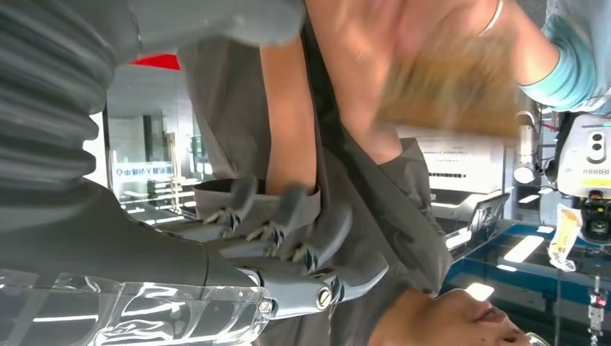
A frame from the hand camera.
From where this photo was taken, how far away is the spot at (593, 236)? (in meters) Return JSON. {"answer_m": 1.265}
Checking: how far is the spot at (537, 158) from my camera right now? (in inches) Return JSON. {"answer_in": 54.0}
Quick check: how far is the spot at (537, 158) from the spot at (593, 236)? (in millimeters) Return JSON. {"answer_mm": 377}
